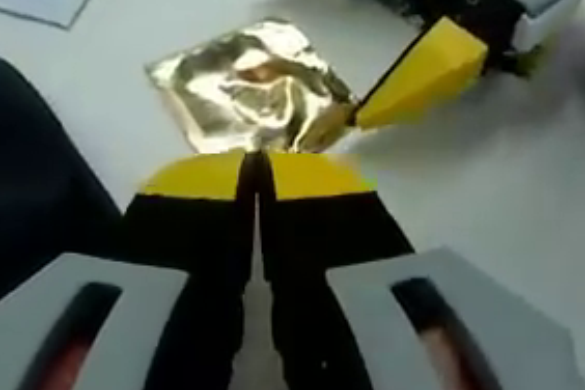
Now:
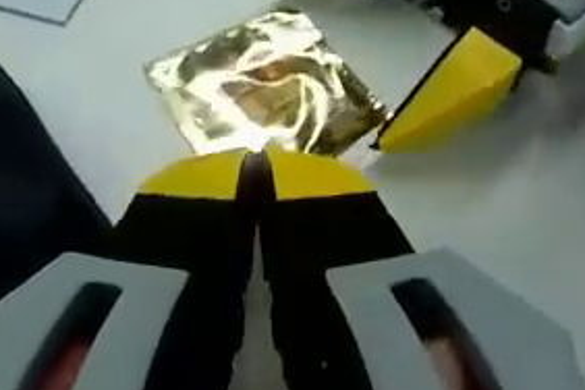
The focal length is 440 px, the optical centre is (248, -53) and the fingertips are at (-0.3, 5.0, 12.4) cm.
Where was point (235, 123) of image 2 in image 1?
[229, 119]
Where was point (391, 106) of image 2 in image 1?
[366, 92]
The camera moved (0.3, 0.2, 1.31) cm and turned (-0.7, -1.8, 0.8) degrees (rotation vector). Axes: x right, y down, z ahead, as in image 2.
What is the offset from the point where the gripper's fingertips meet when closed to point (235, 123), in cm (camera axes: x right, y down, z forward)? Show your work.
Match in image 1: (229, 119)
Lens distortion: small
Without the rotation = (229, 119) rotated by (0.7, 1.8, -0.8) degrees = (245, 113)
Parallax in x = 245 - 235 = 10 px
Pixels from centre = 245 - 248 = -3 px
Depth = (focal length * move right - pixels from centre * move ahead) / parallax = (440 * 0.3 - (-3) * 1.31) / 10 = (132 - (-3.93)) / 10 = 135.93 / 10 = 13.6 cm
Right of the camera: about -0.4 cm
Down from the camera: about 5.7 cm
From the fingertips = (right, down, depth) - fingertips = (-0.4, 5.7, 13.6) - (-0.3, 5.0, 12.4) = (-0.1, 0.7, 1.2) cm
If I closed now, would that point be between the fingertips? maybe
